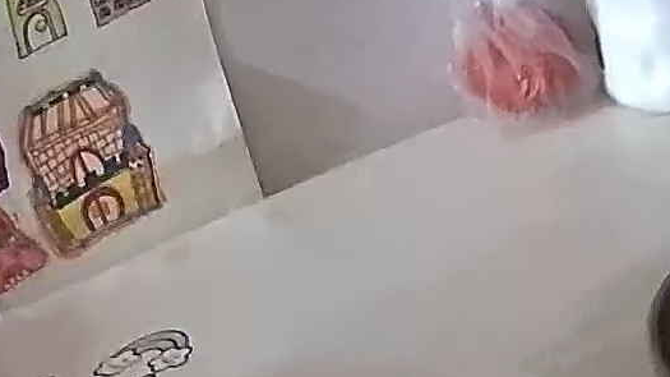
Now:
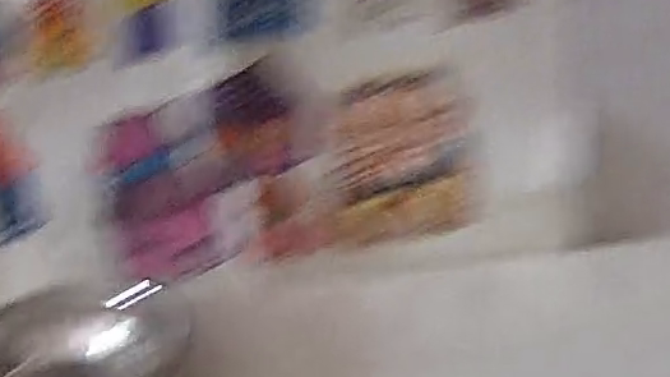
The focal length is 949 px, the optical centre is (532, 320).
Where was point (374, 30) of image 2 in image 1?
[36, 50]
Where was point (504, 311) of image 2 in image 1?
[204, 261]
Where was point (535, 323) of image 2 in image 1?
[231, 261]
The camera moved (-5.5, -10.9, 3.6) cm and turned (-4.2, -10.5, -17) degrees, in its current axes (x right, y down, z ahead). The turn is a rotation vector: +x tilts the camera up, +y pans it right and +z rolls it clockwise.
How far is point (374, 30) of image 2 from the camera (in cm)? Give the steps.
In image 1: (36, 50)
Lens distortion: too large to triangulate
Depth by eye ≈ 47.7 cm
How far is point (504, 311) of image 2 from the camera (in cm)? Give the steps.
In image 1: (204, 261)
Lens distortion: too large to triangulate
Depth by eye ≈ 51.9 cm
